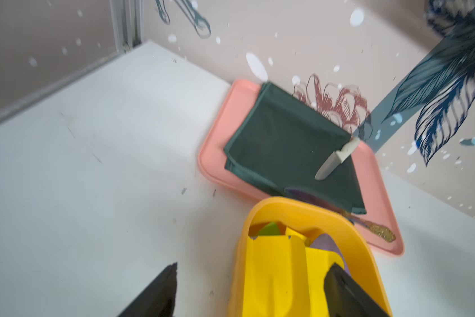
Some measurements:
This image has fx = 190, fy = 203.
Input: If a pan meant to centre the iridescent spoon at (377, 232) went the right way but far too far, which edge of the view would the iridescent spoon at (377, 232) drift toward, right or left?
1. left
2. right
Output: 1
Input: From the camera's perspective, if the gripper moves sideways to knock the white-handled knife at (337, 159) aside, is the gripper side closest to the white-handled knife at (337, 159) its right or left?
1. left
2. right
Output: 2
